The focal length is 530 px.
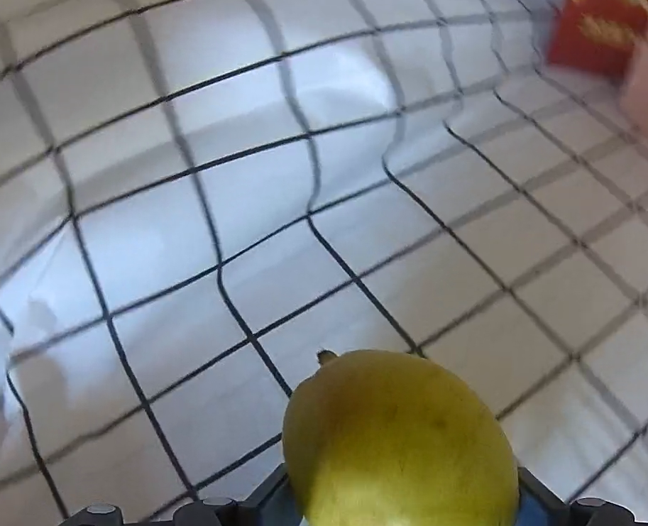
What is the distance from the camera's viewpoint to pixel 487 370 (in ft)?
0.616

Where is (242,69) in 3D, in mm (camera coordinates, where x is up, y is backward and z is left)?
(78, -202, 34)

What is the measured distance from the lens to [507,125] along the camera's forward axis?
0.276 metres

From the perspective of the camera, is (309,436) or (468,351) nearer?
(309,436)

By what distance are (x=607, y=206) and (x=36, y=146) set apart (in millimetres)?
258

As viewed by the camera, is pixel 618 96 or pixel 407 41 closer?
pixel 407 41

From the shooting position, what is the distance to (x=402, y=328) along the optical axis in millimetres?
201

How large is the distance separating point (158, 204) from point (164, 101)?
0.041 m

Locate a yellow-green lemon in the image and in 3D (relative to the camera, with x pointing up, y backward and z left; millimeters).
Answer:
[399,470], at (-44, -107, -16)

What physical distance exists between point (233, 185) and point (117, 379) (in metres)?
0.085

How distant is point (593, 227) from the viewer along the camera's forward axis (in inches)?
9.05

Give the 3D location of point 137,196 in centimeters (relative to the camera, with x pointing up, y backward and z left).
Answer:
(2.7, -19.1, 7.0)

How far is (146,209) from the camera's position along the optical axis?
19.1cm

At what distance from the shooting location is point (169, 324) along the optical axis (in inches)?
7.80

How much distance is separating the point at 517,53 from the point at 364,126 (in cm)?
14.1

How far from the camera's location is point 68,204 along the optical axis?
0.613 ft

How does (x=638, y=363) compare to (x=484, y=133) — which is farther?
(x=484, y=133)

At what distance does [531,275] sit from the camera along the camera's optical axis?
214mm
